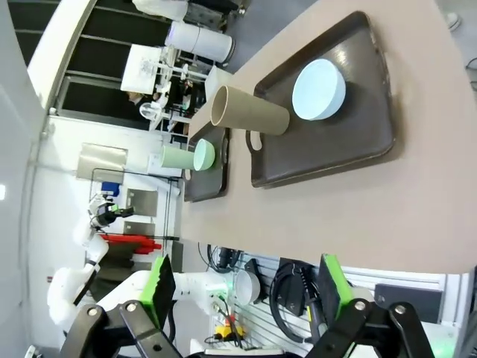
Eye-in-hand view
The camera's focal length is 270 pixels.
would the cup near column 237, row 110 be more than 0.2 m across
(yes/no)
no
